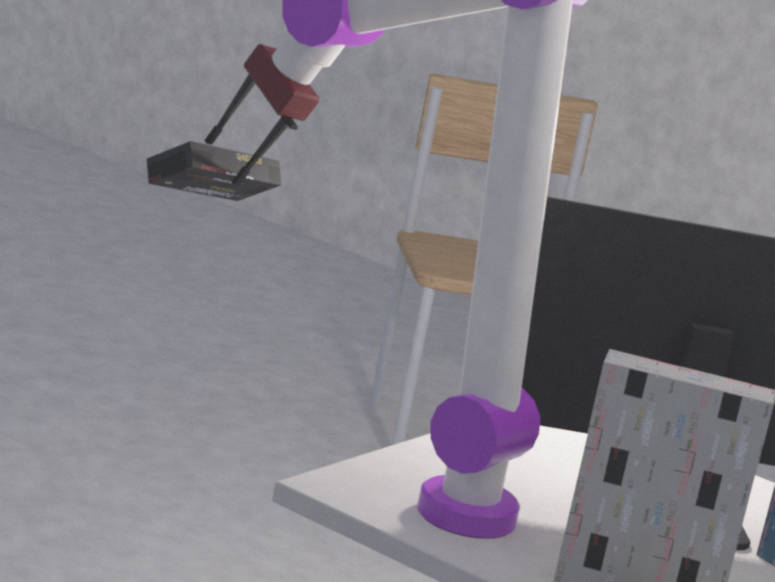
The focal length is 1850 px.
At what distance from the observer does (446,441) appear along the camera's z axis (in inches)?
92.86

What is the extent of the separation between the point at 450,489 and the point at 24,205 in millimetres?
3738

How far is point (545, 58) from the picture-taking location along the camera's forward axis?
2248 millimetres

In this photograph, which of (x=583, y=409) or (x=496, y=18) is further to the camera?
(x=496, y=18)

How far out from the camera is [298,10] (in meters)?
2.444

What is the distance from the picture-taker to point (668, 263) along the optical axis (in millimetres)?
2462

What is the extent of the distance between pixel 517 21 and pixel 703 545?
0.667 m

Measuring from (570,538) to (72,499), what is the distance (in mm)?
1753

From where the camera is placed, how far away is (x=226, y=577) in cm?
355.2

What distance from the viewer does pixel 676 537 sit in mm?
2216

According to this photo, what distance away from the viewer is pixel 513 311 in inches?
91.25

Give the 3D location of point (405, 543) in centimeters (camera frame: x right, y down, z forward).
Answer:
(2.3, 31.4, 231.0)

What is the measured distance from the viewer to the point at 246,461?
414.2cm

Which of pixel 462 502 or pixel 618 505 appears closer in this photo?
pixel 618 505

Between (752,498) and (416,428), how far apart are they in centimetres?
191.7

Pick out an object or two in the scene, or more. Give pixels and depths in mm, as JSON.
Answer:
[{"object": "box", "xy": [211, 171], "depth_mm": 2531}]

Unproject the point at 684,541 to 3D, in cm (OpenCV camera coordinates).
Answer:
(35.5, 30.0, 221.5)

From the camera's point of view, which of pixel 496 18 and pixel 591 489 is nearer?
pixel 591 489
